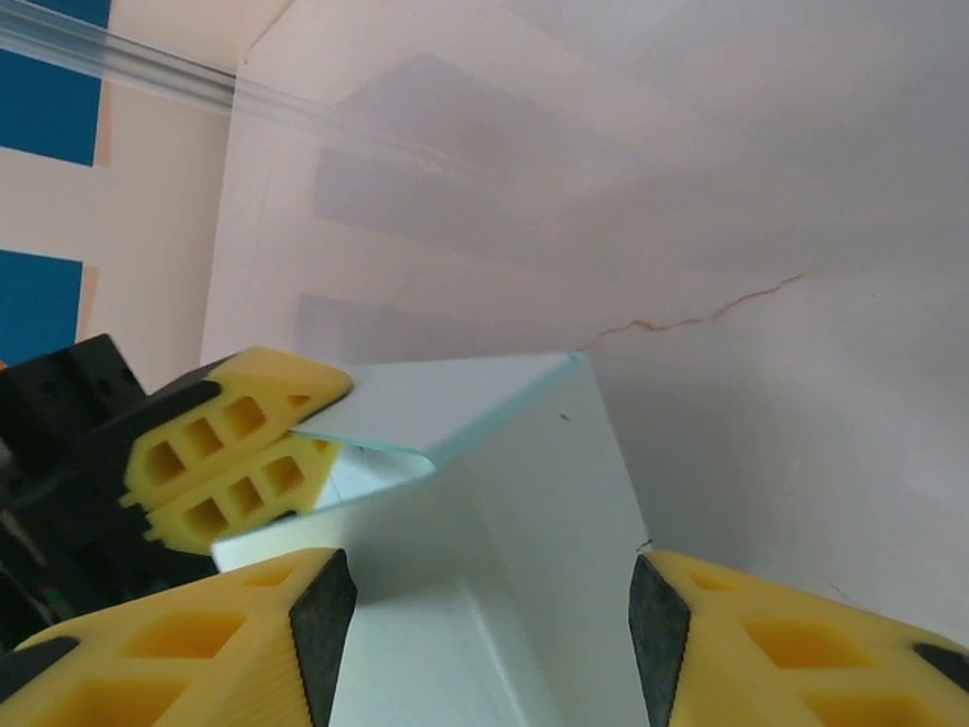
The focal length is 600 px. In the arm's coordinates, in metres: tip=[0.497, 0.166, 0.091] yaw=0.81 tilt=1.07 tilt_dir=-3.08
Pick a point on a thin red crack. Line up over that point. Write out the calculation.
Thin red crack: at (644, 324)
Spot straight below the gripper: (751, 542)
Gap right in the picture ~ -0.028 m
Gap up in the picture ~ 0.057 m
Picture right, in the arm's axes = (cos(yaw), sin(yaw)) = (cos(0.81), sin(0.81)) = (0.689, 0.724)
Picture up, in the arm's axes = (-sin(yaw), cos(yaw)) = (-0.724, 0.689)
Move = gap right * picture right + gap up * picture up = -0.028 * (0.689, 0.724) + 0.057 * (-0.724, 0.689) = (-0.061, 0.019) m
Goal = tip + move = (0.497, 0.166) + (-0.061, 0.019) = (0.436, 0.185) m
Length of the move = sqrt((-0.061)**2 + 0.019**2) = 0.064 m
Lined up before the move (within 0.02 m)? 0.064 >= 0.02, so no
